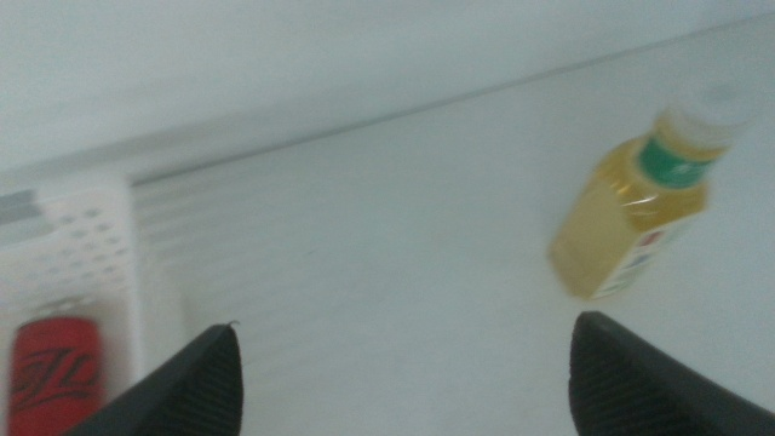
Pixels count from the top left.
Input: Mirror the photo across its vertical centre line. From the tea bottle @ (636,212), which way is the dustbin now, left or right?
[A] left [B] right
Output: [B] right
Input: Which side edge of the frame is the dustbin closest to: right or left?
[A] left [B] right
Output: [A] left
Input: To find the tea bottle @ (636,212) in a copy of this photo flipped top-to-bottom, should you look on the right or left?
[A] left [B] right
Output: [B] right
